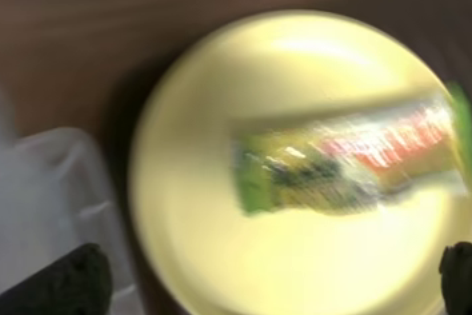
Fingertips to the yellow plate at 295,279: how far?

5.6 inches.

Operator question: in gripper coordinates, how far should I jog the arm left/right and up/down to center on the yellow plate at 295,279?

Right: 0.5 inches, then down: 4.2 inches.

